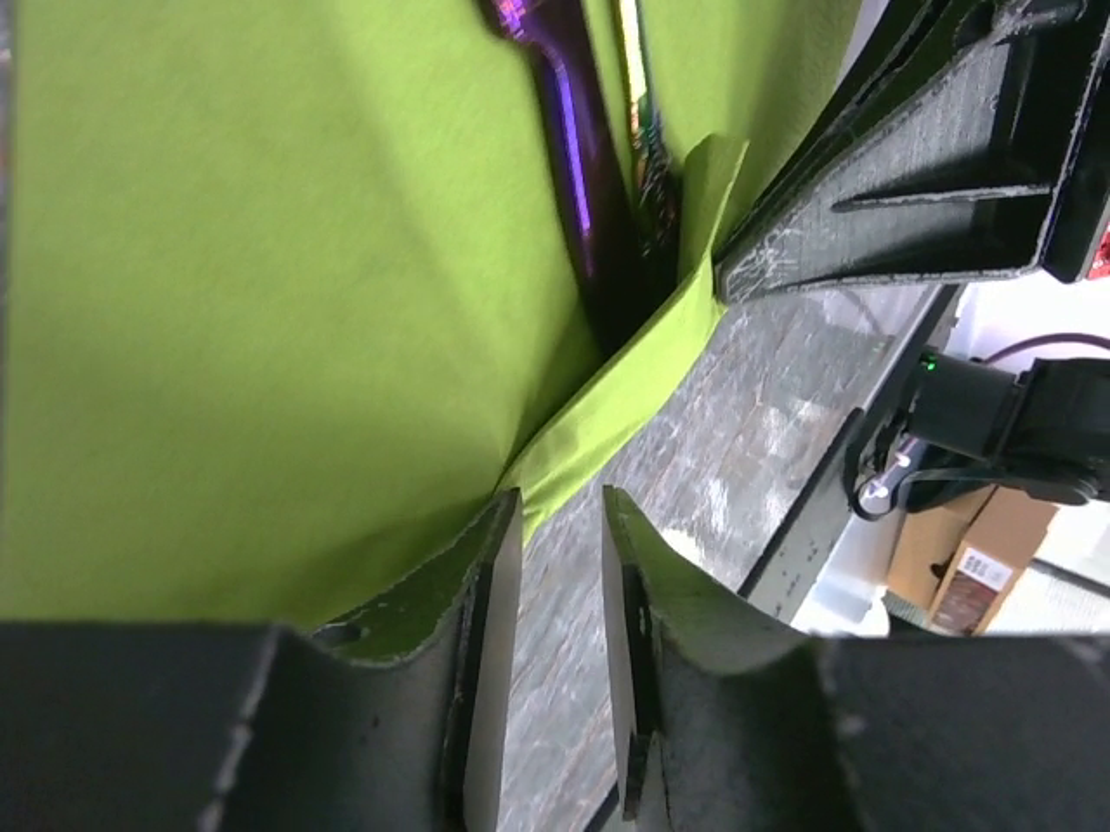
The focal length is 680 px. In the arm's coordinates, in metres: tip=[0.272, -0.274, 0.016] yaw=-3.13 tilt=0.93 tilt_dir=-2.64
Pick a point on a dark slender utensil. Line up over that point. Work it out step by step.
Dark slender utensil: pixel (621, 299)
Spot straight below the gripper: (526, 488)
Gap right in the image ≈ 0.032 m
Gap up in the image ≈ 0.037 m
Image right, in the arm's axes = (cos(yaw), sin(yaw)) = (cos(-3.13), sin(-3.13)) = (-1.000, -0.012)
Image up, in the arm's axes = (-sin(yaw), cos(yaw)) = (0.012, -1.000)
Move = gap right × image right + gap up × image up = 0.032 × (-1.000, -0.012) + 0.037 × (0.012, -1.000) = (-0.032, -0.037) m
Target = tip + move = (0.272, -0.274) + (-0.032, -0.037) = (0.240, -0.311) m
Distance to move = √((-0.032)² + (-0.037)²) = 0.049 m
Lined up before the move (within 0.02 m)? 0.049 ≥ 0.02, so no
